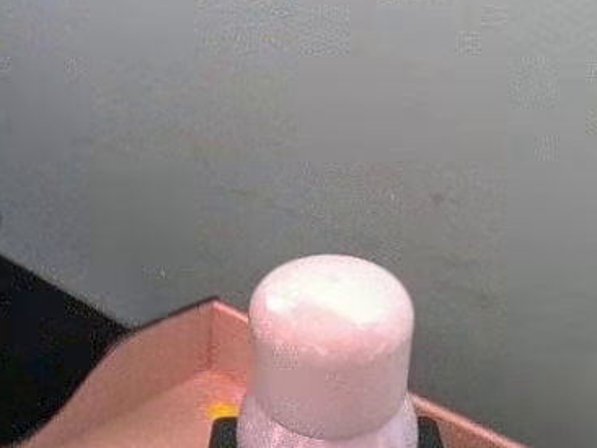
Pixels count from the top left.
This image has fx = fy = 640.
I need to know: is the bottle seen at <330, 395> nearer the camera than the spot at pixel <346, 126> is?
Yes

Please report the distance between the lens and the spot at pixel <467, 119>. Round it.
The camera is 40 cm from the spot at pixel <467, 119>.

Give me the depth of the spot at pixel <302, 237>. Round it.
That's 50 cm.

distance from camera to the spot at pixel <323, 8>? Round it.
Depth: 44 cm.

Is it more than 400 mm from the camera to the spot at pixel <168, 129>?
Yes

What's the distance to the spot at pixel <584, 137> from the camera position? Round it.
Roughly 36 cm from the viewpoint.

